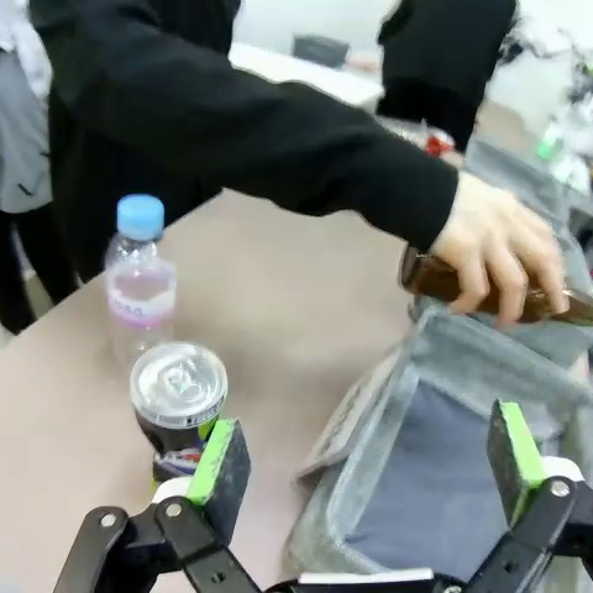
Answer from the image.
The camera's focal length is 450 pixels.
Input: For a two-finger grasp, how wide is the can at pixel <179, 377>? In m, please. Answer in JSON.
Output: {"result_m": 0.051}
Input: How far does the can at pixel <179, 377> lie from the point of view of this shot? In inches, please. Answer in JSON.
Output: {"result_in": 9.7}
